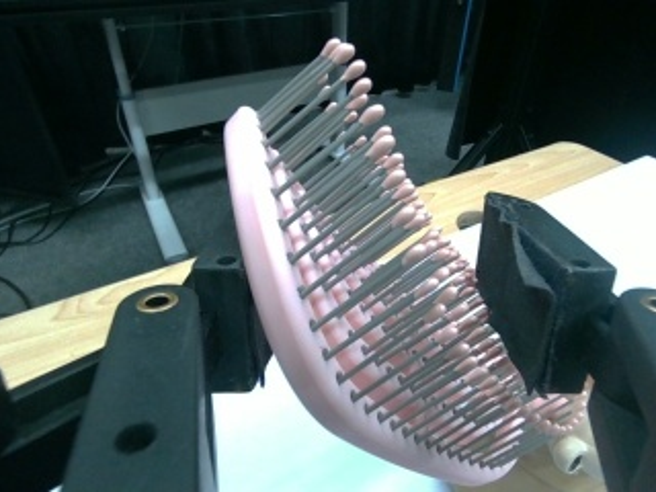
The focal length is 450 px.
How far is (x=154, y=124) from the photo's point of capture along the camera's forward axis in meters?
1.556

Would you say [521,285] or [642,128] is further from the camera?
[642,128]

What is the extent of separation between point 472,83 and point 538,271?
1.395 meters

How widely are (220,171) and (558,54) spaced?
1314 millimetres

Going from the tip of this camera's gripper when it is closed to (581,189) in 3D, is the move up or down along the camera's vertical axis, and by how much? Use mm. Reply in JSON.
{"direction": "up", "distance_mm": 59}

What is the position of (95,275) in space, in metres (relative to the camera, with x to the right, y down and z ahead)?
(-0.719, 0.092, 1.414)

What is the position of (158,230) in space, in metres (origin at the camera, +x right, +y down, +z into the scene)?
(-0.567, -0.052, 1.530)

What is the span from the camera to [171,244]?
1467 mm

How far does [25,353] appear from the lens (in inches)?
11.85

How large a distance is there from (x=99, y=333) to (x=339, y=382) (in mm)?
284

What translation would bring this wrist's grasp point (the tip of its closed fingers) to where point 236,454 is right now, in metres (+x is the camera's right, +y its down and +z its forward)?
(-0.062, 0.103, 0.115)

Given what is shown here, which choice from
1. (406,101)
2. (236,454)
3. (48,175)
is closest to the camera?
(236,454)

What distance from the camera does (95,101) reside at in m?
1.561

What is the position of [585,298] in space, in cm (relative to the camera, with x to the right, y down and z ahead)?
(4.6, 0.9, 7.7)

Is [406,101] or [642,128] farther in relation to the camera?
[406,101]

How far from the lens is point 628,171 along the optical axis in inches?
18.12

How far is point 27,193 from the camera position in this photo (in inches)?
57.69

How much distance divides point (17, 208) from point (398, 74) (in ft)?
5.975

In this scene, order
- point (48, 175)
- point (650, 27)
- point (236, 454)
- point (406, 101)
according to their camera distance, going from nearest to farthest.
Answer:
point (236, 454)
point (650, 27)
point (48, 175)
point (406, 101)

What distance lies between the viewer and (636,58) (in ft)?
3.347

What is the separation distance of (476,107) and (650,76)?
47.9cm

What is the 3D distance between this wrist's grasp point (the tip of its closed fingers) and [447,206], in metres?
0.344

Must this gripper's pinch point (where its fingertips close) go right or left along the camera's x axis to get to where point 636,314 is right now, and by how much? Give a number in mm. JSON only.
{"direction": "right", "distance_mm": 34}

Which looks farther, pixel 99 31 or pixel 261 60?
pixel 261 60

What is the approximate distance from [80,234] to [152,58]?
2.156ft

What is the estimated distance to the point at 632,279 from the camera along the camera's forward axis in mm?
327

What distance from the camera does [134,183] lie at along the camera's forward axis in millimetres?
1840
